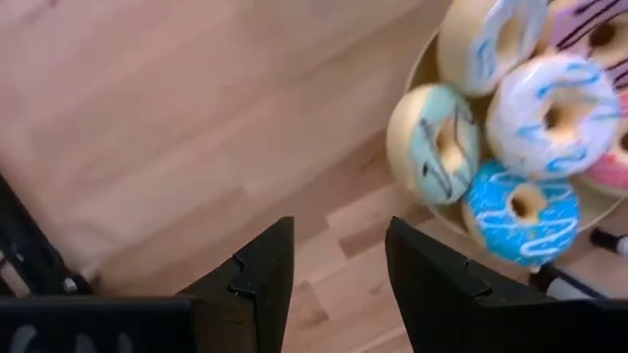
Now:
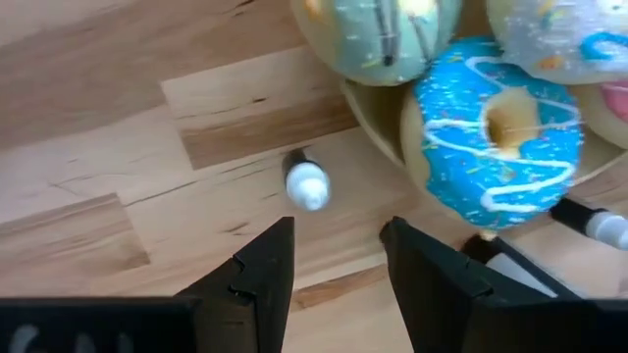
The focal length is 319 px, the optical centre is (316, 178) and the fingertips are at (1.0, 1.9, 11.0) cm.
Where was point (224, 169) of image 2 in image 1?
[363, 255]
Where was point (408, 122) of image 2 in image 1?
[466, 213]
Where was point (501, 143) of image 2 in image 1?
[525, 215]
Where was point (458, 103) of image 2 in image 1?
[491, 202]
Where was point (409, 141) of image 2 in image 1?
[469, 222]
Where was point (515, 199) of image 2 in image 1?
[542, 247]
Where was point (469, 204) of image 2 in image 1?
[514, 255]
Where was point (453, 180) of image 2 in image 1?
[501, 244]
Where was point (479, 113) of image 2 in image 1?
[505, 204]
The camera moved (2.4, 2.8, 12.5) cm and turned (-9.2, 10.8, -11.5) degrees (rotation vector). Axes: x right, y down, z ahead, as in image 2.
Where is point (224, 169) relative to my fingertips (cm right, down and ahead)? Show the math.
In image 1: (363, 255)
Lens distortion: small
Corrected for the turn = (363, 255) rotated by (9.2, -10.8, 11.5) degrees = (292, 204)
Shift in x = 292 − 224 = 68 px
Pixels from centre = 292 − 316 = -24 px
Depth = (focal length × move right − pixels from centre × move ahead) / shift = (319 × 2.4 − (-24) × 12.5) / 68 = (765.6 − (-300)) / 68 = 1065.6 / 68 = 15.7 cm
Right of the camera = (x − centre x) × depth / focal length = (224 − 316) × 15.7 / 319 = -4.5 cm
Down from the camera = (y − centre y) × depth / focal length = (169 − 178) × 15.7 / 319 = -0.4 cm
From the fingertips = (right, down, depth) − fingertips = (-4.5, -0.4, 15.7) − (1.0, 1.9, 11.0) = (-5.5, -2.3, 4.7) cm
Between the fingers? no
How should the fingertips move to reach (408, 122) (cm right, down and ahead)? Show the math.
In image 1: (466, 213)
Lens distortion: small
Corrected for the turn = (466, 213) rotated by (9.2, -10.8, 11.5) degrees = (393, 183)
Shift in y = 183 − 122 = 61 px
Pixels from centre = 183 − 178 = 5 px
Depth = (focal length × move down − pixels from centre × move ahead) / shift = (319 × 2.8 − 5 × 12.5) / 61 = (893.2 − 62.5) / 61 = 830.7 / 61 = 13.6 cm
Right of the camera = (x − centre x) × depth / focal length = (408 − 316) × 13.6 / 319 = 3.9 cm
Down from the camera = (y − centre y) × depth / focal length = (122 − 178) × 13.6 / 319 = -2.4 cm
From the fingertips = (right, down, depth) − fingertips = (3.9, -2.4, 13.6) − (1.0, 1.9, 11.0) = (2.9, -4.3, 2.6) cm
Between the fingers? no
